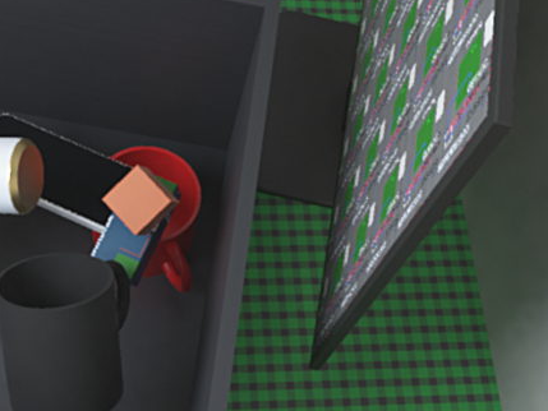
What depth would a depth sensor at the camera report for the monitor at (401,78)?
Seen from the camera, the monitor at (401,78) lies at a depth of 607 millimeters.
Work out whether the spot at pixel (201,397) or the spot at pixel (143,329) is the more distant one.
Of the two, the spot at pixel (201,397) and the spot at pixel (143,329), the farther is the spot at pixel (143,329).
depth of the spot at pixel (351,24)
The camera depth at the spot at pixel (351,24) is 968 millimeters.
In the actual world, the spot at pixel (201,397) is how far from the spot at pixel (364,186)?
The segment joining the spot at pixel (201,397) and the spot at pixel (364,186) has a length of 189 millimeters.
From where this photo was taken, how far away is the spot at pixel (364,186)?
The spot at pixel (364,186) lies at roughly 650 millimeters from the camera.
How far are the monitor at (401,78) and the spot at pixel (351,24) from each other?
The distance of the monitor at (401,78) from the spot at pixel (351,24) is about 376 millimeters.
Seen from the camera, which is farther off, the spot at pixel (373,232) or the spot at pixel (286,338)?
Between the spot at pixel (373,232) and the spot at pixel (286,338), the object deeper in the scene is the spot at pixel (286,338).
